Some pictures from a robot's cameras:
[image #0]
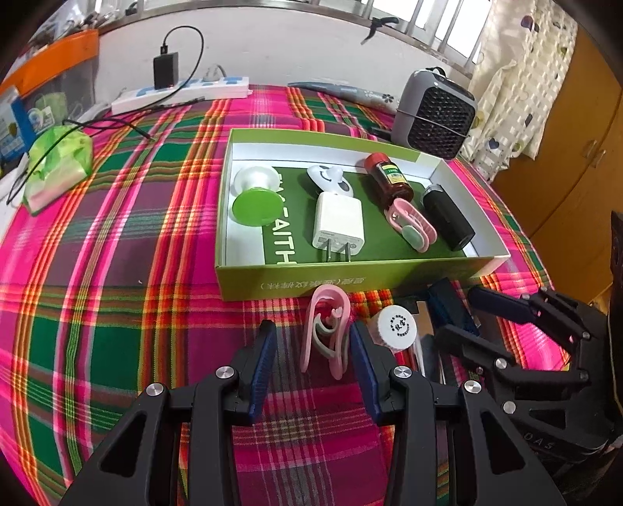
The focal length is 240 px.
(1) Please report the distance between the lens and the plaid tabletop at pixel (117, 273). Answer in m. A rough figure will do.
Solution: I'd say 0.12 m.
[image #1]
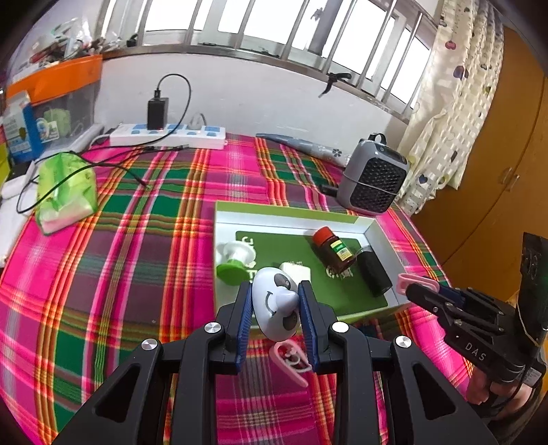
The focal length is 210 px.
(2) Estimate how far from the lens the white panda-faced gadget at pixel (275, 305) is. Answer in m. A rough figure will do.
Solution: Roughly 0.11 m.
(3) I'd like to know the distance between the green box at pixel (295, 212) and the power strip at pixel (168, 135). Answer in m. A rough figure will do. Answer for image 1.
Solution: Somewhere around 0.29 m.
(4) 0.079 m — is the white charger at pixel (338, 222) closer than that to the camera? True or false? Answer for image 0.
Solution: false
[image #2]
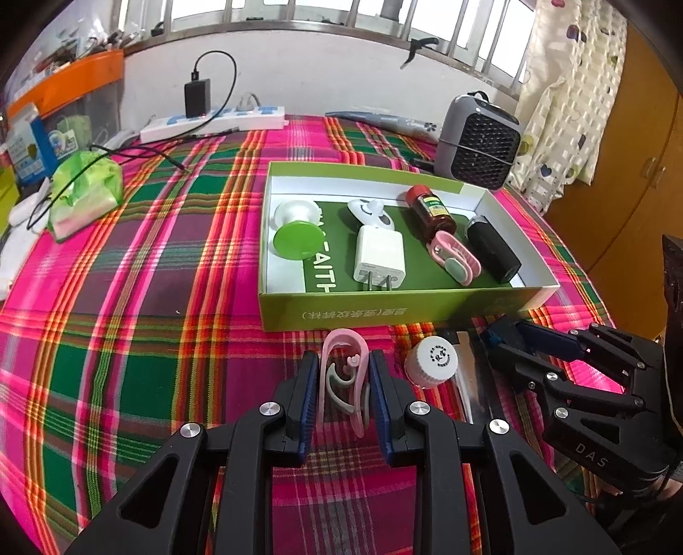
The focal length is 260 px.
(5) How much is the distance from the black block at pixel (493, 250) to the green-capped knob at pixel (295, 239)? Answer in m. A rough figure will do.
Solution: About 0.17 m, straight-line.
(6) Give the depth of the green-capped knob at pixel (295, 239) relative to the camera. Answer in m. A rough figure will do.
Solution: It's 0.16 m away.
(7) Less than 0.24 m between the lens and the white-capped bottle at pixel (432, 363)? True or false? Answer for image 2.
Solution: true
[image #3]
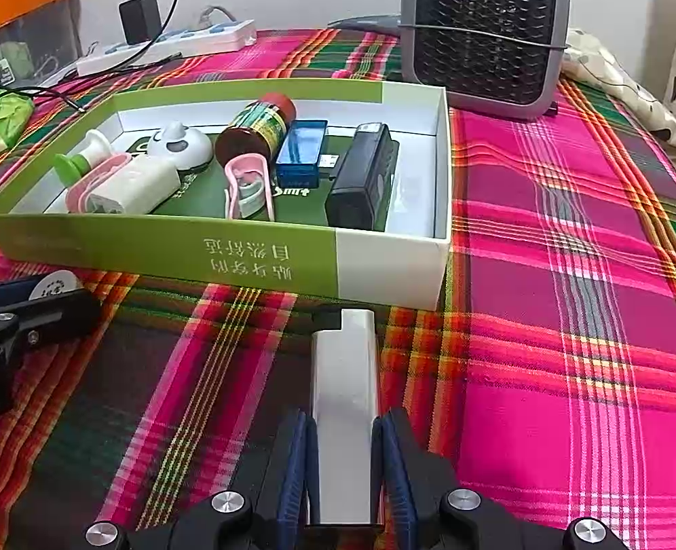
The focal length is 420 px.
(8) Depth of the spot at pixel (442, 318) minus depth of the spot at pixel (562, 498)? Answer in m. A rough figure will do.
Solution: by 0.05 m
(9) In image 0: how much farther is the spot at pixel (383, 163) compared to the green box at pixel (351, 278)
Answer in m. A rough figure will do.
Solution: Something like 0.07 m.
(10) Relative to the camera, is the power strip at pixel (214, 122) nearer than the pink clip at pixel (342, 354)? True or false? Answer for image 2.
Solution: false
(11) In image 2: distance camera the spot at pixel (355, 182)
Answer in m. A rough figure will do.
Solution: Estimated at 0.23 m.
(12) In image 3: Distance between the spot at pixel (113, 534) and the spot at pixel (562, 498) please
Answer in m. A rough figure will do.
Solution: About 0.12 m, straight-line.
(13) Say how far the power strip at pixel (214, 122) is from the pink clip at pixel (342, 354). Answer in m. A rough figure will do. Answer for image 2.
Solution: It's about 0.40 m.
